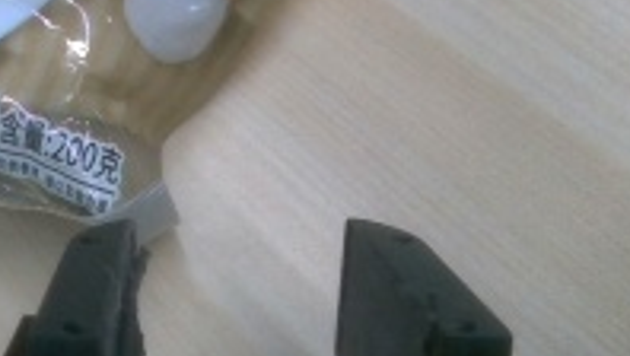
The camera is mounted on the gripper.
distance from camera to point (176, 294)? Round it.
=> Point (176, 294) sits about 14 cm away.
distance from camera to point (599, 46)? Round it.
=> Estimated at 17 cm.
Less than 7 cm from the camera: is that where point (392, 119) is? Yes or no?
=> No
